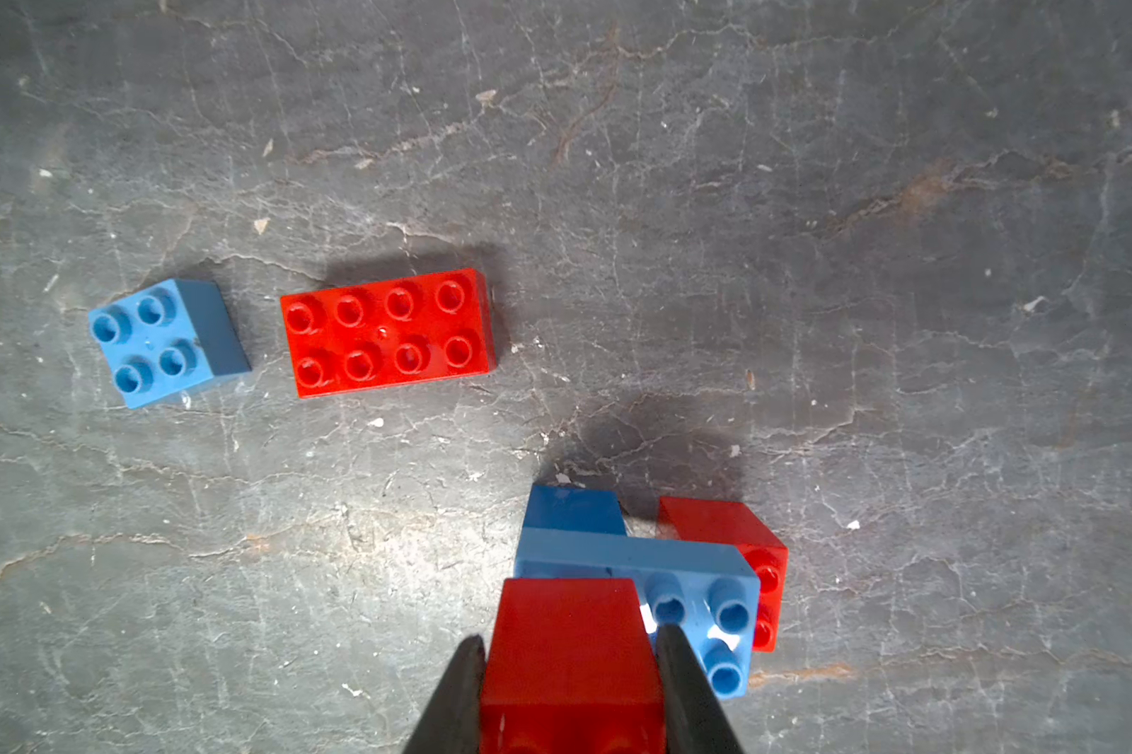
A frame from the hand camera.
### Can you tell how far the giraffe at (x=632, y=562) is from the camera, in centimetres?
12.7 centimetres, roughly.

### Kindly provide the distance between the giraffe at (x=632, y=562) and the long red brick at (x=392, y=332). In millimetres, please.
Around 100 millimetres.

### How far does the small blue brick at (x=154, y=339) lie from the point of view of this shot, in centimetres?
About 15.5 centimetres.

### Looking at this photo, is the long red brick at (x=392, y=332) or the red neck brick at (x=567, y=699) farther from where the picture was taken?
The long red brick is further away.

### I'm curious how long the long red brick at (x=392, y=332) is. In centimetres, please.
Approximately 6.6 centimetres.

